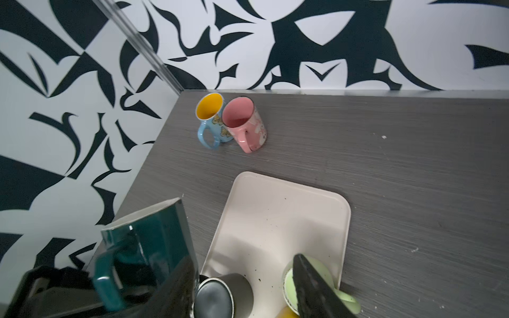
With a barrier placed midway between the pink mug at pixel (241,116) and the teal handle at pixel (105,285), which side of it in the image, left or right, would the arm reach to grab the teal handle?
Left.
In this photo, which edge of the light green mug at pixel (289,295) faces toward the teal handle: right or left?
Left.
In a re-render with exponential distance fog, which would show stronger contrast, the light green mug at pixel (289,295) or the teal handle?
The teal handle.
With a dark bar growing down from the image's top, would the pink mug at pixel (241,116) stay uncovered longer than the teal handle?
No.
